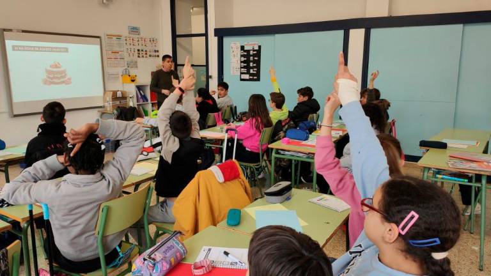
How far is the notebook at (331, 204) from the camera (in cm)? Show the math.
Edge pixels: (315, 197), (349, 208)
Actual span across the line of sight: about 21.7 cm
Span in pixels = sqrt((349 - 315)^2 + (208 - 197)^2) = 36 px
Focal length: about 350 px
Distance from the camera = focal length * actual span / span in pixels = 350 * 21.7 / 36 = 211.0 cm
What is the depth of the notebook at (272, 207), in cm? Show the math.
Edge pixels: (245, 211), (304, 221)
Actual span across the line of sight: about 34.9 cm
Span in pixels = sqrt((304 - 245)^2 + (221 - 211)^2) = 60 px
Distance from the camera = focal length * actual span / span in pixels = 350 * 34.9 / 60 = 203.6 cm
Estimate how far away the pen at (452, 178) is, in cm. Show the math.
Edge pixels: (436, 176), (467, 181)
Actual span across the line of sight: about 26.6 cm
Span in pixels = sqrt((467 - 436)^2 + (181 - 176)^2) = 31 px
Distance from the camera = focal length * actual span / span in pixels = 350 * 26.6 / 31 = 300.3 cm
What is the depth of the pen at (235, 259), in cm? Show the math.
Edge pixels: (223, 251), (244, 266)
Actual span across the line of sight: about 11.0 cm
Span in pixels = sqrt((244 - 223)^2 + (266 - 251)^2) = 26 px
Distance from the camera = focal length * actual span / span in pixels = 350 * 11.0 / 26 = 148.1 cm
